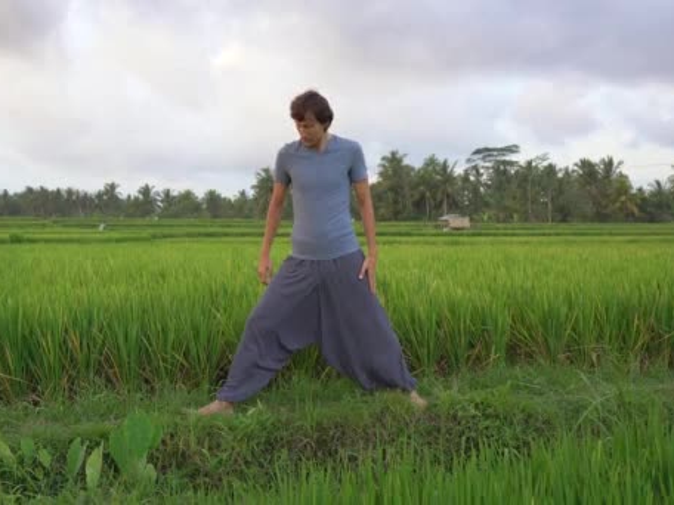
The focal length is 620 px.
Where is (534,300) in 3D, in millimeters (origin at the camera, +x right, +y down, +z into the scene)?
(1151, 281, 3704)

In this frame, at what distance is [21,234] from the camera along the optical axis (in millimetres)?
14641

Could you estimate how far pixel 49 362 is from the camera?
281 centimetres

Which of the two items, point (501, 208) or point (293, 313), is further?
point (501, 208)

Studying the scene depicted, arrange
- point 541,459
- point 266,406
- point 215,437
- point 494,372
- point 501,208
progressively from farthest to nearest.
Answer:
point 501,208 > point 494,372 > point 266,406 > point 215,437 > point 541,459

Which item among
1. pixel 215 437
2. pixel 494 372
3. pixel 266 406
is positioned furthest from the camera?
pixel 494 372

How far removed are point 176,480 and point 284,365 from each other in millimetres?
1009

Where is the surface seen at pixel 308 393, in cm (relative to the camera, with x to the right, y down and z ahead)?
(-13, 64, 280)

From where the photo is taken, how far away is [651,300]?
385 cm

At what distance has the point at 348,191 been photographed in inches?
102

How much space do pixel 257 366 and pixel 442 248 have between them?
7.95 meters

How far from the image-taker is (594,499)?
1252 millimetres

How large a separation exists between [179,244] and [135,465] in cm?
1024

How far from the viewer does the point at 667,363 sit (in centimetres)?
372

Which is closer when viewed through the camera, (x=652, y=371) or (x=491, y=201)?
(x=652, y=371)

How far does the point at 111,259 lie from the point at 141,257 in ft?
1.30

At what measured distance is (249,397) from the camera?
8.49 feet

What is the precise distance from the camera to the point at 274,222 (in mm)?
2719

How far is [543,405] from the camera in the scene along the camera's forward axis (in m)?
2.65

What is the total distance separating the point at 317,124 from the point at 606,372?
2.14 meters

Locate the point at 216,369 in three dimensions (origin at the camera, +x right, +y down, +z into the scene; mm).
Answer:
(-604, 589, 3052)

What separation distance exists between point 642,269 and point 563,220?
40325 mm

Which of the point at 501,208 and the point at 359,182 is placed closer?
the point at 359,182
